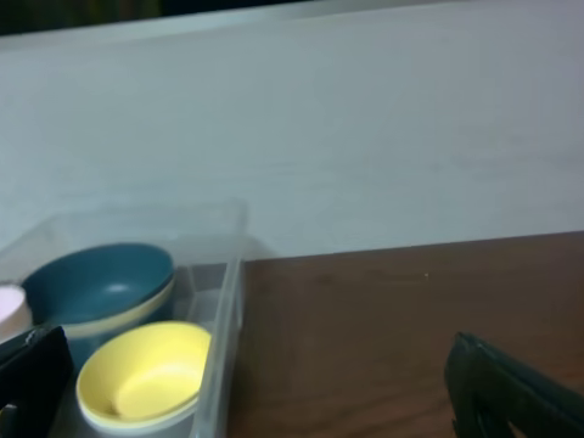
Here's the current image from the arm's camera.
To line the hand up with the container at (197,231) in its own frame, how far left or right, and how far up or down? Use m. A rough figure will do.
left by 0.07 meters and down by 0.16 meters

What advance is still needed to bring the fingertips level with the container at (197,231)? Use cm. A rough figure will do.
40 centimeters

